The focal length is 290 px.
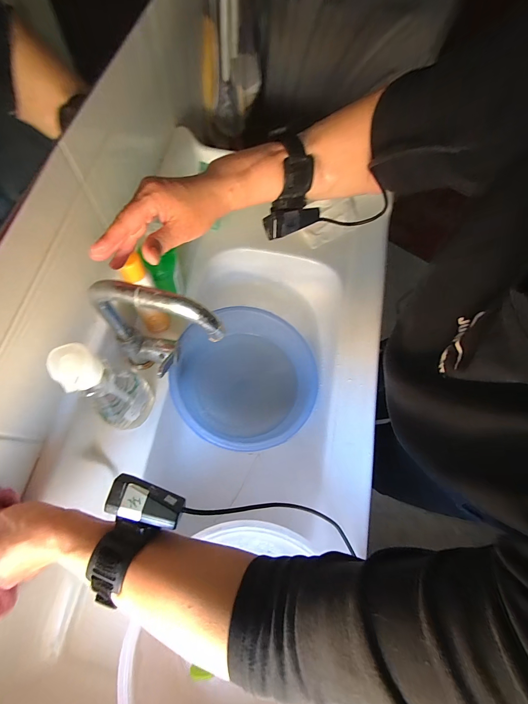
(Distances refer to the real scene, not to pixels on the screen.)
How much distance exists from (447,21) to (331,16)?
0.302 metres

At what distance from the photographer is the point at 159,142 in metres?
0.691

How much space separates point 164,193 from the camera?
0.300 metres

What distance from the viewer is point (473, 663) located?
128mm

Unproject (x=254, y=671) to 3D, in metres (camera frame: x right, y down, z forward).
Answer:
(-0.007, 0.217, 0.180)

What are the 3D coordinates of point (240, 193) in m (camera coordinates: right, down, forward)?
(-0.029, -0.174, 0.342)

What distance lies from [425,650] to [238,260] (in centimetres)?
63.7

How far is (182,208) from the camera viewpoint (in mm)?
315

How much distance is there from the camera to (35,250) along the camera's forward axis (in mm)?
322

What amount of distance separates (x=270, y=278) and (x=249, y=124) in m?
0.762

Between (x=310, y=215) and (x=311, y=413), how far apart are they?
33.6 centimetres

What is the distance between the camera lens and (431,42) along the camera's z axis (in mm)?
896

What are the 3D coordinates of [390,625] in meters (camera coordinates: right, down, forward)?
(0.067, 0.149, 0.152)

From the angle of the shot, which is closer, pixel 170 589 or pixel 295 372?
pixel 170 589

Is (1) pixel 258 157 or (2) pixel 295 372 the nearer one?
(1) pixel 258 157

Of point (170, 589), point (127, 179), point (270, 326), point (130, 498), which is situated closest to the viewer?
point (170, 589)

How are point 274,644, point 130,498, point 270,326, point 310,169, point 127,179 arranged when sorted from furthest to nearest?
point 127,179 > point 270,326 > point 310,169 > point 130,498 > point 274,644

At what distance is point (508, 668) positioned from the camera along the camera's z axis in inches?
4.76

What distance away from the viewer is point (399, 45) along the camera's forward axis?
88.3cm

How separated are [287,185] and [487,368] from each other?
0.284 m

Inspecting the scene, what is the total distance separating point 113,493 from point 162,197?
0.964 ft

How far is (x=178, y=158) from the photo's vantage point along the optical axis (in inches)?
25.86
